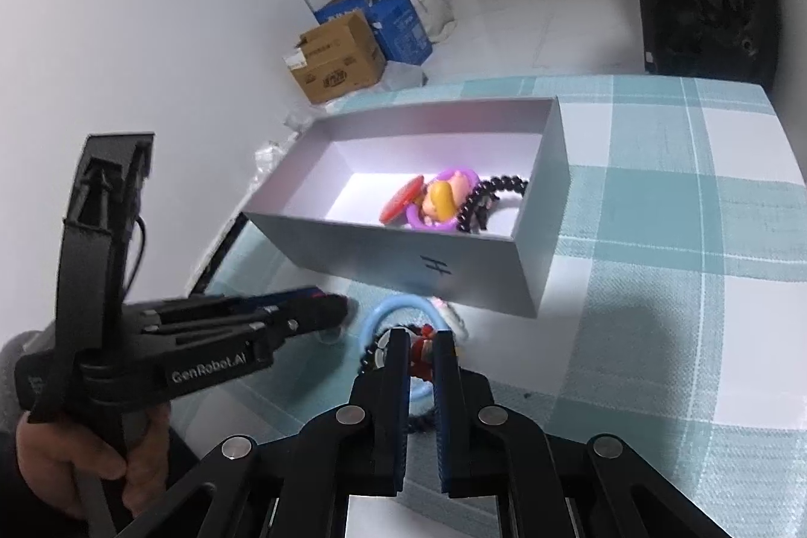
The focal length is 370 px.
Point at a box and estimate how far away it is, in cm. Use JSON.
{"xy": [320, 202], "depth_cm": 28.2}
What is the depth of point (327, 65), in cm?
105.5
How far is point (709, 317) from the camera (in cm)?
13.4
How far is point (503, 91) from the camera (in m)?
0.307
